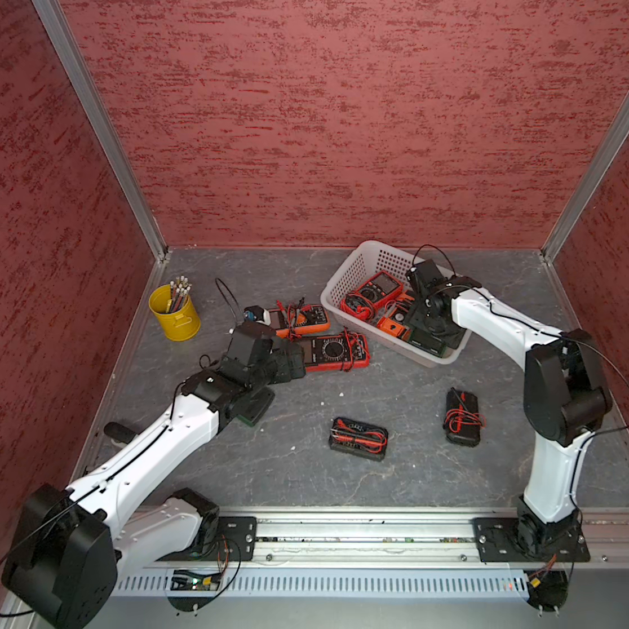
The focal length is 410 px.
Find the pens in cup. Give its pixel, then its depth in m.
(180, 286), 0.912 m
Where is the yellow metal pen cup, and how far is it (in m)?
(182, 324), 0.972 m
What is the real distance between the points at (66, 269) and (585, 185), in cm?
124.7
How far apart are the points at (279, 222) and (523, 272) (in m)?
0.73
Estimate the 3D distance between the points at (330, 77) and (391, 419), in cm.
75.4
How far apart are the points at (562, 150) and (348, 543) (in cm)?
101.5
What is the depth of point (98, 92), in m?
0.90
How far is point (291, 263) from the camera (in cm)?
120.2
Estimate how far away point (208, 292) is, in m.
1.13
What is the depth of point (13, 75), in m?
0.71
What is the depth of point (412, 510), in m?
0.80
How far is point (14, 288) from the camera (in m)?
0.71
